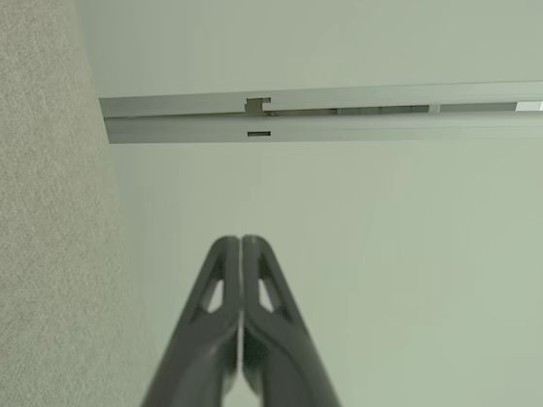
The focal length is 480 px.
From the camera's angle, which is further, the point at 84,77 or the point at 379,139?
the point at 379,139

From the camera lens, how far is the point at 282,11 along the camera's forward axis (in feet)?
2.059

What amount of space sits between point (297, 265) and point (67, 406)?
578mm

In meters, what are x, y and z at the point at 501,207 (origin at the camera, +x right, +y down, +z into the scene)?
(0.357, 0.007, 0.771)

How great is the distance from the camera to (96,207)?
36.1cm

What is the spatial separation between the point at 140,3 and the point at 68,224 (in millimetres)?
422

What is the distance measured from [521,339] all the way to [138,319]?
75.4 cm

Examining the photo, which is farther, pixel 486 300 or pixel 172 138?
pixel 486 300

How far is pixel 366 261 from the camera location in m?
0.831

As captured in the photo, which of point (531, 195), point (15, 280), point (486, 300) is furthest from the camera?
point (486, 300)

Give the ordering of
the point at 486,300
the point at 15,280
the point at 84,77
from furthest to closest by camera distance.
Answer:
1. the point at 486,300
2. the point at 84,77
3. the point at 15,280

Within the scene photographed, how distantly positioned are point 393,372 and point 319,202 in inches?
16.73

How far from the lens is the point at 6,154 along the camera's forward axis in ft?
0.767

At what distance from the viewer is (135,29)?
0.635 metres

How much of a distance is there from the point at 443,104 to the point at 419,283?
1.036 ft

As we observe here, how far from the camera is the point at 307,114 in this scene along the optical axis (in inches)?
28.02

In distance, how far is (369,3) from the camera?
62.3 cm

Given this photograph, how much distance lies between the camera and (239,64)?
2.173 ft

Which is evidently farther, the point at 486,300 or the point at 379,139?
the point at 486,300

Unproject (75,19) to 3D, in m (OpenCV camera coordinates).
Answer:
(-0.147, -0.139, 0.347)

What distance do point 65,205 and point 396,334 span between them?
0.757 m

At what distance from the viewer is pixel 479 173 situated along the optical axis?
74.3 centimetres

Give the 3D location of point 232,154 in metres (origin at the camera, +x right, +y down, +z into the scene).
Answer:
(-0.060, -0.075, 0.736)
